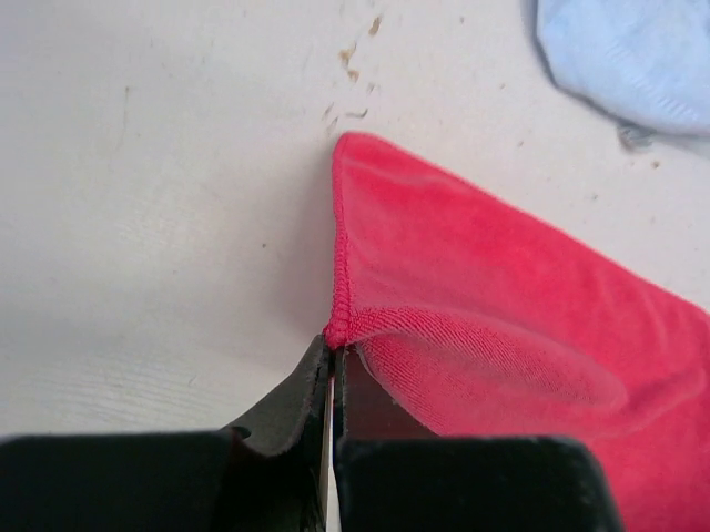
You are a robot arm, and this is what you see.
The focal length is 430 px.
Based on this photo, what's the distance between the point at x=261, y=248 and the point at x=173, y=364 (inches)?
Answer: 3.4 inches
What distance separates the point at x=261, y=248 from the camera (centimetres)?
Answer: 27.2 centimetres
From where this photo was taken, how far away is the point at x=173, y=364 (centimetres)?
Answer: 25.5 centimetres
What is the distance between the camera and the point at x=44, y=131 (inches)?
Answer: 9.7 inches
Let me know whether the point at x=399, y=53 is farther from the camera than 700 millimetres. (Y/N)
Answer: N
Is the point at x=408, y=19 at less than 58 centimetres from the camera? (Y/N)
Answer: Y
